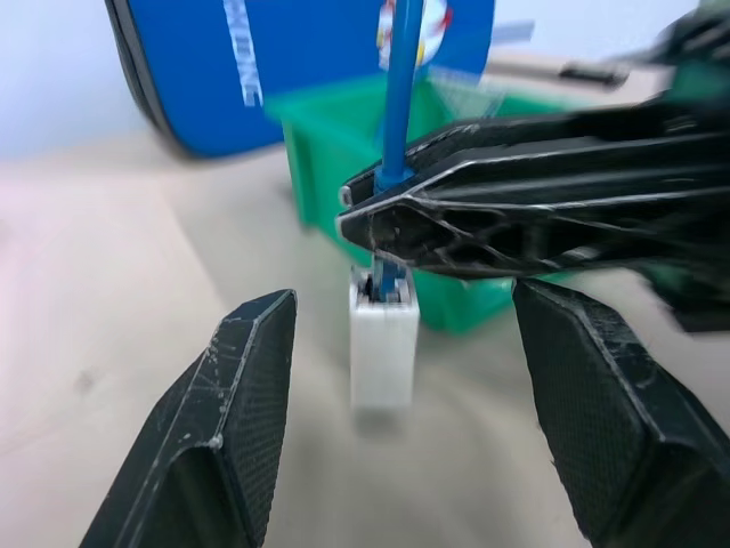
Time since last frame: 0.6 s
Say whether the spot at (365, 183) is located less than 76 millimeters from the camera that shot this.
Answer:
nope
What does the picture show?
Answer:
Black gripper jaws hold a thin blue rod at the top of a small white block, with a green bin and a blue case behind.
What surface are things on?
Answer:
A plain, pale beige surface
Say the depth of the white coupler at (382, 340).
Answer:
~118 millimeters
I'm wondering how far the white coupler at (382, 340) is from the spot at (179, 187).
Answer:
~297 millimeters
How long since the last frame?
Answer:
0.6 s
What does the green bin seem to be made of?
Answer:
It seems to be made of plastic.
